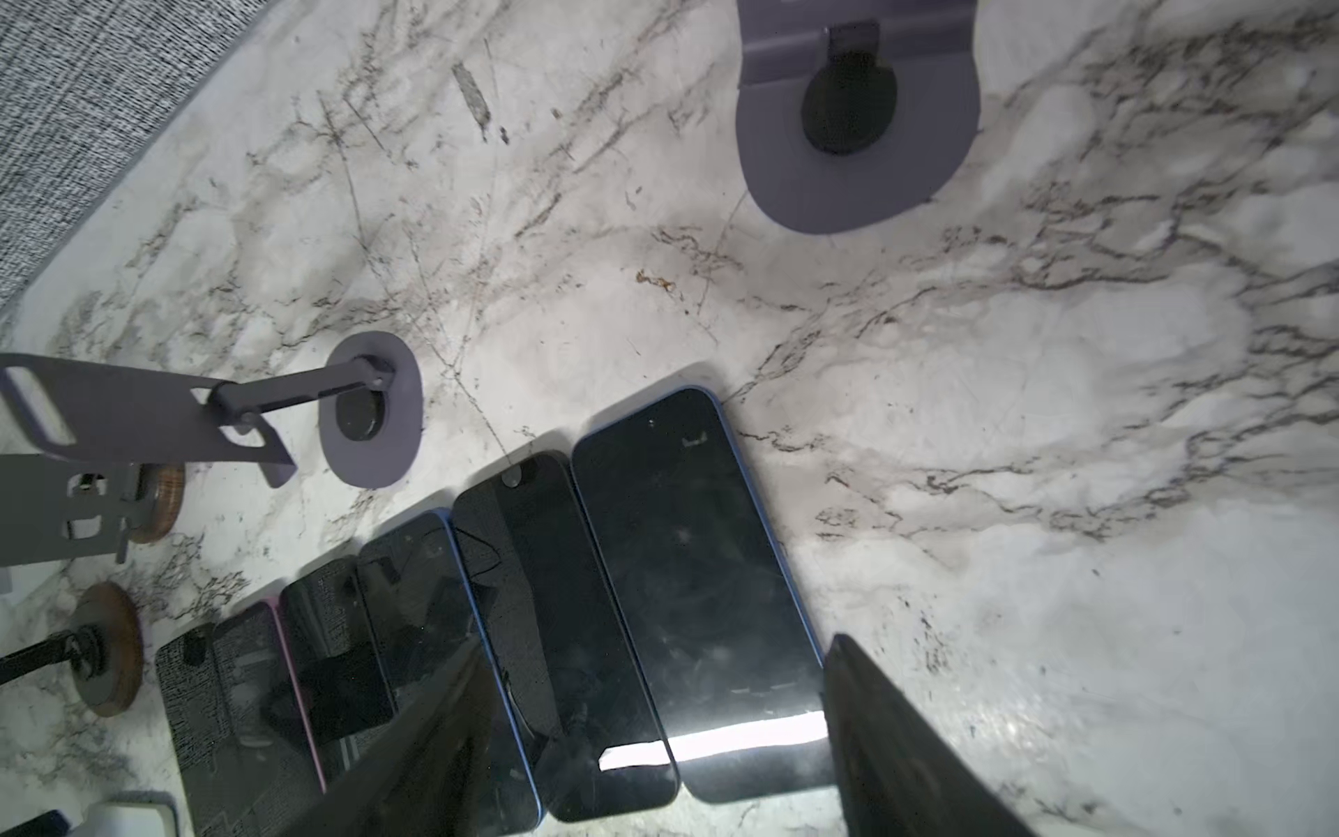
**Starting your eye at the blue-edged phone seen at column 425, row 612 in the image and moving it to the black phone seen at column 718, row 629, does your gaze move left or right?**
right

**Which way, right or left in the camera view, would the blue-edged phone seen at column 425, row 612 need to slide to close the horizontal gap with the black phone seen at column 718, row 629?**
right

